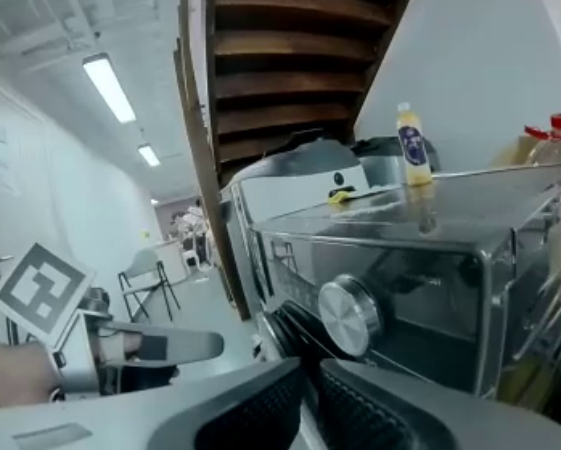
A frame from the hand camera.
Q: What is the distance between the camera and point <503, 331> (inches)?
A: 3.6 in
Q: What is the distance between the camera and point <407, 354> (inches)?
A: 5.3 in
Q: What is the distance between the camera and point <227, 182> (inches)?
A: 76.7 in
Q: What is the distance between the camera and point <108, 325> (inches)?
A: 6.2 in
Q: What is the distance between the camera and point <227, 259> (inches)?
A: 73.1 in
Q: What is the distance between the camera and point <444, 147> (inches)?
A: 46.9 in
